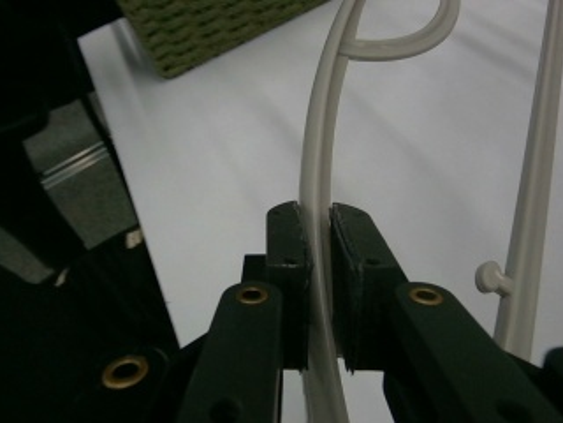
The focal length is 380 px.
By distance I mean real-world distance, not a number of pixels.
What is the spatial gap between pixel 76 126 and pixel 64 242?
116.8 cm

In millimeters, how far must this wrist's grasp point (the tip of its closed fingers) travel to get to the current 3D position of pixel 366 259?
35

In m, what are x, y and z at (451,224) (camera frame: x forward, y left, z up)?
(0.237, -0.106, -0.008)

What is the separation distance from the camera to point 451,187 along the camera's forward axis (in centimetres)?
25.1

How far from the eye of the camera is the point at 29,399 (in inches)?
10.77

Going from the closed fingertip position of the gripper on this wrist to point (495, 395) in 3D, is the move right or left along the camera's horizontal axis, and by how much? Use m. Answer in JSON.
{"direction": "right", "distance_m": 0.019}

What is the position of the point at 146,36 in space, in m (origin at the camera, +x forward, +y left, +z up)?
(0.355, 0.126, 0.164)

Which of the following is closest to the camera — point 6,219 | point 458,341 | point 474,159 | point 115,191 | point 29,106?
point 458,341

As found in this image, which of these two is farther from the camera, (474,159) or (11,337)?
(11,337)

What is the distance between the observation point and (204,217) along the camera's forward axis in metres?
0.285

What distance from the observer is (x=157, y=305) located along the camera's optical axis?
0.369m

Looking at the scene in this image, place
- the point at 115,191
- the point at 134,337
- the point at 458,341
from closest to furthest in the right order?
the point at 458,341, the point at 134,337, the point at 115,191

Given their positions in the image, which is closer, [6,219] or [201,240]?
[201,240]

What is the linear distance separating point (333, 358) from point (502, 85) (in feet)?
0.932

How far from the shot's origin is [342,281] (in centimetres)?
8.6

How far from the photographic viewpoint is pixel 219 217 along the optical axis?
0.925ft

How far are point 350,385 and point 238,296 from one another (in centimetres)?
15.6

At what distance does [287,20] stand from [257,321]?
396mm

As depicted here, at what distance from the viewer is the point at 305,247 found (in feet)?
0.279

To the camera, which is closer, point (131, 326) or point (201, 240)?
point (201, 240)

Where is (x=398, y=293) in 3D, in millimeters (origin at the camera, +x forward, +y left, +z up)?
(72, -22, -15)

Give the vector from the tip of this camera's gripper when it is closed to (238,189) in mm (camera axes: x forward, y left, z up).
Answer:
(180, 41, 23)

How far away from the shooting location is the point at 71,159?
1.430 metres

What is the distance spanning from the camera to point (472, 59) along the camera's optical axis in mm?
309

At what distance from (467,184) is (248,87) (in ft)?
0.688

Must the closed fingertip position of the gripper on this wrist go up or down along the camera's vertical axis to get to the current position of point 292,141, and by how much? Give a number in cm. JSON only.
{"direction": "up", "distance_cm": 6.2}

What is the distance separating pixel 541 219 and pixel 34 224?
22.24 inches
